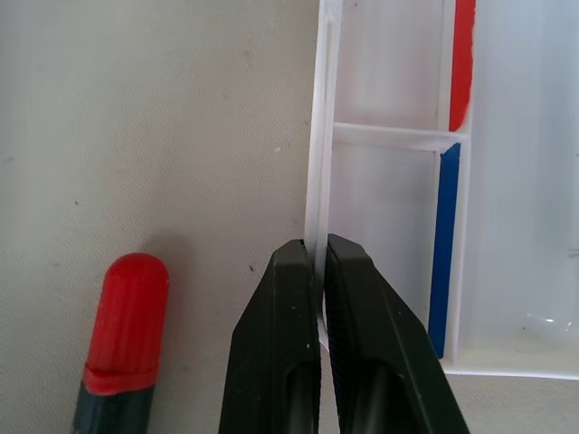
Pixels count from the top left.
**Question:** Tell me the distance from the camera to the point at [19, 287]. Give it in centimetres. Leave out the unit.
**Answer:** 11.0

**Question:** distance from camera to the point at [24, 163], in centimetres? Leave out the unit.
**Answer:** 11.4

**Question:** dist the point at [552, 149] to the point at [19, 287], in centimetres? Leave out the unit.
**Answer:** 17.8

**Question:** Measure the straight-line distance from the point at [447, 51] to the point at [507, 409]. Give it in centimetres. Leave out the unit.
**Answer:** 11.6

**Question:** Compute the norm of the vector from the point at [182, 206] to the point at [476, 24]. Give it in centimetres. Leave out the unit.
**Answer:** 11.5

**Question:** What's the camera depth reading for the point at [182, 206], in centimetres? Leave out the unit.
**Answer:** 11.5

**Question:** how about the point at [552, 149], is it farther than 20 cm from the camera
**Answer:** no

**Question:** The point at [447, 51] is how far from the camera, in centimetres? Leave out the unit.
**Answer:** 11.8

